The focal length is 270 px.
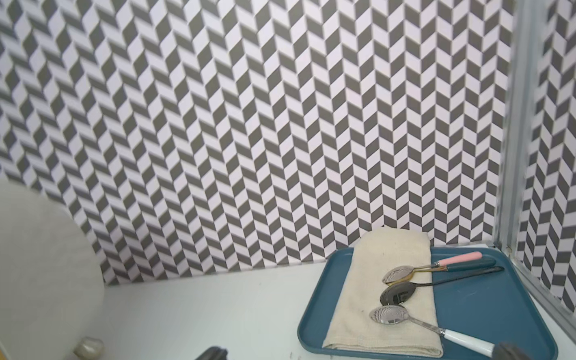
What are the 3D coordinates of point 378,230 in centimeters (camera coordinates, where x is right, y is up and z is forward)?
(16.6, -8.6, 46.9)

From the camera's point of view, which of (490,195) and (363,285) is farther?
(490,195)

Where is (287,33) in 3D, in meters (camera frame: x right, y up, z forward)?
(0.004, 0.205, 0.431)

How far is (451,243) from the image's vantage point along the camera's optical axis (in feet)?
1.545

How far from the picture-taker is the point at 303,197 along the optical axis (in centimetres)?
50.9

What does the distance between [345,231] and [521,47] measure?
398 mm

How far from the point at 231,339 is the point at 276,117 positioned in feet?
1.040

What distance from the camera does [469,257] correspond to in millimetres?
358

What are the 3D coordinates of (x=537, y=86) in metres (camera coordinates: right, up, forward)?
(0.383, 0.136, 0.363)

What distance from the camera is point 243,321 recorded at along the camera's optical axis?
40.0 centimetres

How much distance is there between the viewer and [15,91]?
550mm

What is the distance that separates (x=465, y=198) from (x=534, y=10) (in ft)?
0.919

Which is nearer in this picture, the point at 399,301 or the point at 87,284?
the point at 399,301

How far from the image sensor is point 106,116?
0.533 metres

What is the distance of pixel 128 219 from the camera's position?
0.597 m

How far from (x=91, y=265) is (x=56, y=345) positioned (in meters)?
0.101

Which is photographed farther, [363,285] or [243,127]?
[243,127]

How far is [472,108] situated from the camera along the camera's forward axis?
40.3cm

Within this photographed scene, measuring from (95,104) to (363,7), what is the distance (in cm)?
46.0

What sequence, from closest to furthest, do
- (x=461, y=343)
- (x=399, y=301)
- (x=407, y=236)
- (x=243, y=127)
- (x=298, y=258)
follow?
(x=461, y=343), (x=399, y=301), (x=407, y=236), (x=243, y=127), (x=298, y=258)

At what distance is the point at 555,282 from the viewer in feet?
1.177

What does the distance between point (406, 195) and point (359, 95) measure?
0.185 metres

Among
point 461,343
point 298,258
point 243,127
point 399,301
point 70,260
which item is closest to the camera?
point 461,343
